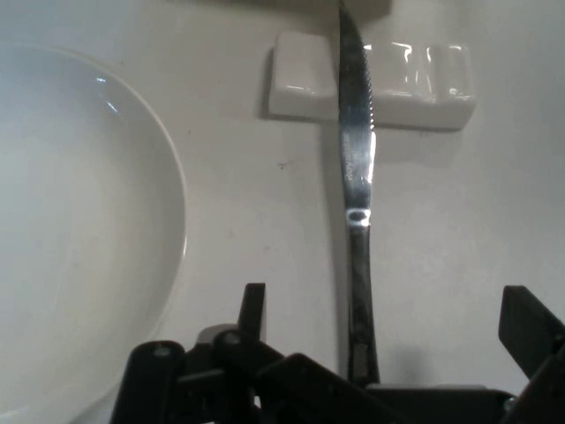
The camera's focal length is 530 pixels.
depth check: the surface at (99, 255) beyond the surface at (207, 79)?
no
If you stretched a string from the knife seen at (357, 204) straight to the surface at (99, 255), how long would it be, in centimetres?
11.9
I want to know how far the surface at (190, 316) is from the camera. Give it in centimetres.
24.0
The surface at (154, 175) and the surface at (190, 316): distance, in centimetres?
6.6
